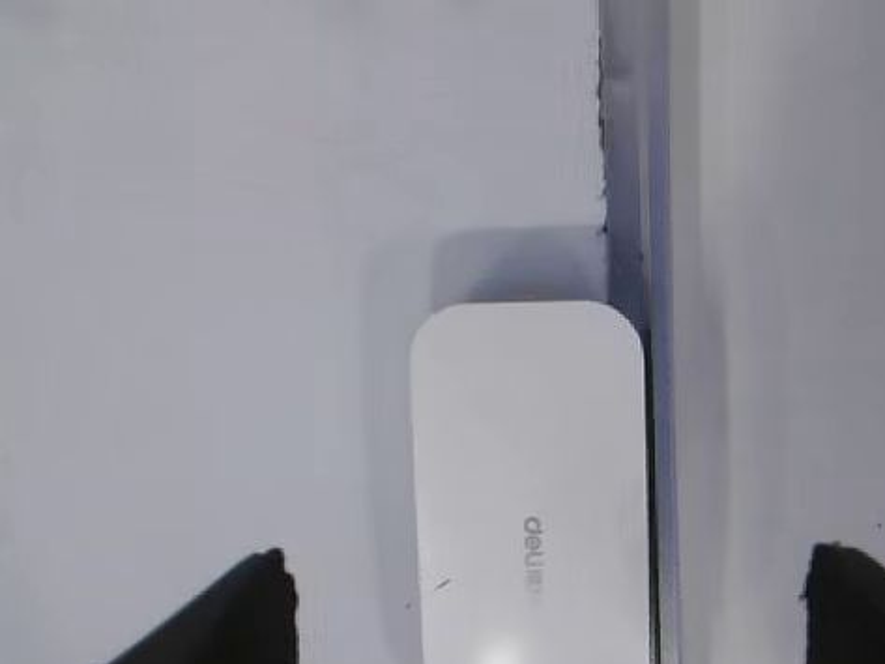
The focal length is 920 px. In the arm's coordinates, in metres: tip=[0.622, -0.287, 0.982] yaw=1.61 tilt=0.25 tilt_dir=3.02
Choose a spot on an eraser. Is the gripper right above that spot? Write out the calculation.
Eraser: at (534, 535)
Going straight down, the gripper lands at: (522, 429)
Error right in the picture ~ 0.003 m
Error up in the picture ~ -0.028 m
Picture right, in the arm's axes = (cos(yaw), sin(yaw)) = (cos(1.61), sin(1.61)) = (-0.039, 0.999)
Picture up, in the arm's axes = (-sin(yaw), cos(yaw)) = (-0.999, -0.039)
Move = error right * picture right + error up * picture up = 0.003 * (-0.039, 0.999) + (-0.028) * (-0.999, -0.039) = (0.028, 0.004) m
Target = tip + move = (0.622, -0.287) + (0.028, 0.004) = (0.650, -0.283) m
Length of the move = sqrt(0.028**2 + 0.004**2) = 0.028 m
Lined up (within 0.02 m)? 0.028 >= 0.02, so no
